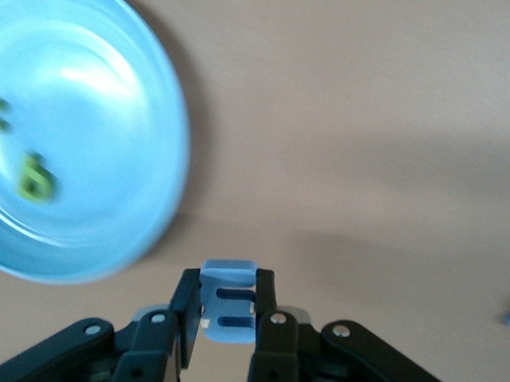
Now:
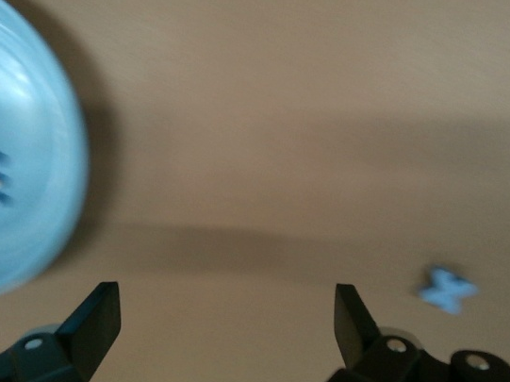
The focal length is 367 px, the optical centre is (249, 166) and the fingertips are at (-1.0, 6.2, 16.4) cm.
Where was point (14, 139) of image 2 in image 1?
[116, 135]
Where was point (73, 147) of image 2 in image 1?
[175, 145]
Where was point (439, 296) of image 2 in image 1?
out of view
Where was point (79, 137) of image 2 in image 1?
[183, 135]
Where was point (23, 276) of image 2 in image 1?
[118, 264]
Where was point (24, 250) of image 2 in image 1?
[119, 239]
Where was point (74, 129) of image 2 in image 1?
[180, 128]
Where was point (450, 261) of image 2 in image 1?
out of view
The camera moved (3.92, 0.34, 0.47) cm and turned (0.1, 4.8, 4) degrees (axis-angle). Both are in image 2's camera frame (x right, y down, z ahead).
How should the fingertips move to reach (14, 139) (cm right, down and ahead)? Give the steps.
Same point in image 1: (116, 135)
Lens distortion: small
With the camera's turn undone = (116, 135) rotated by (-0.1, -4.8, -4) degrees = (78, 145)
Disparity in x = 78 - 14 = 64 px
Pixels from centre = 78 - 249 = -171 px
Depth = (focal length * move right - pixels from centre * move ahead) / disparity = (367 * 3.92 - (-171) * 0.47) / 64 = (1438.64 - (-80.37)) / 64 = 1519.01 / 64 = 23.7 cm
Right of the camera ~ -15.4 cm
Down from the camera ~ -1.8 cm
From the fingertips = (right, down, depth) - fingertips = (-15.4, -1.8, 23.7) - (-1.0, 6.2, 16.4) = (-14.4, -8.0, 7.3) cm
Is that point where the fingertips would close? no
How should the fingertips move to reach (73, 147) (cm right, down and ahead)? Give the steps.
Same point in image 1: (175, 145)
Lens distortion: small
With the camera's turn undone = (175, 145) rotated by (-0.1, -4.8, -4) degrees = (141, 152)
Disparity in x = 141 - 73 = 68 px
Pixels from centre = 141 - 249 = -108 px
Depth = (focal length * move right - pixels from centre * move ahead) / disparity = (367 * 3.92 - (-108) * 0.47) / 68 = (1438.64 - (-50.76)) / 68 = 1489.4 / 68 = 21.9 cm
Right of the camera ~ -10.7 cm
Down from the camera ~ -1.1 cm
From the fingertips = (right, down, depth) - fingertips = (-10.7, -1.1, 21.9) - (-1.0, 6.2, 16.4) = (-9.7, -7.3, 5.5) cm
Is that point where the fingertips would close? no
